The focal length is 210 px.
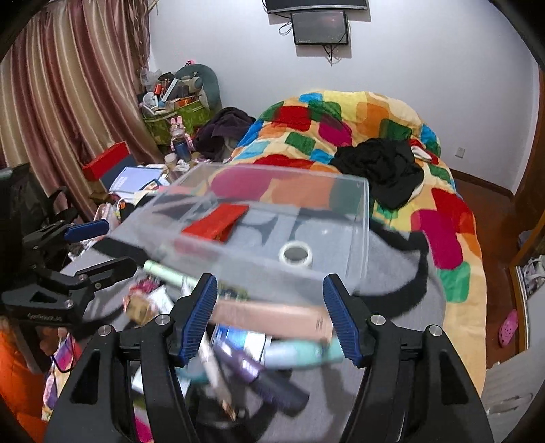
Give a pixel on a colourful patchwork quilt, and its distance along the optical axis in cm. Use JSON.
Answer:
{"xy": [374, 132], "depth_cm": 69.0}

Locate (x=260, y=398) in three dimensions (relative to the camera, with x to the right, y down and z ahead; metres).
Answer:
(-0.007, 0.144, 0.133)

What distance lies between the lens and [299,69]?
1289 mm

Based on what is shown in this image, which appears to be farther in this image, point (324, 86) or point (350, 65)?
point (324, 86)

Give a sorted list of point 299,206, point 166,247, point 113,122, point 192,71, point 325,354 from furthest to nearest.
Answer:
point 192,71, point 113,122, point 299,206, point 166,247, point 325,354

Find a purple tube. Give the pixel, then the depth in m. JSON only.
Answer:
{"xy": [259, 375], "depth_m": 0.130}

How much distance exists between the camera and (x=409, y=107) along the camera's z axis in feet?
2.13

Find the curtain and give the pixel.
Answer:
[68,102]

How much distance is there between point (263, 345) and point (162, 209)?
8.38 inches

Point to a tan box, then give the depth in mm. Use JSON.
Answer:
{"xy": [272, 315], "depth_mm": 173}

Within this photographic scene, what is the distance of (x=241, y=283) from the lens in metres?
0.21

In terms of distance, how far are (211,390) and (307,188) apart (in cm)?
26.4

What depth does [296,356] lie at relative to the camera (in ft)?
0.49

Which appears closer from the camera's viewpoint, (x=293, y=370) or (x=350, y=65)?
(x=293, y=370)

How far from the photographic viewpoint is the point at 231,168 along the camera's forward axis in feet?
1.03

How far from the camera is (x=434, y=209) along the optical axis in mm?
421

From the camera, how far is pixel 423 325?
6.25 inches

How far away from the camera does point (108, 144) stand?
1318 mm

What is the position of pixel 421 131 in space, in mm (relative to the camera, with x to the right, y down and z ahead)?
(650, -403, 646)

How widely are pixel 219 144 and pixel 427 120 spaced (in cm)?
158.6

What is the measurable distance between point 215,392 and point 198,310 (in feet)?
0.31
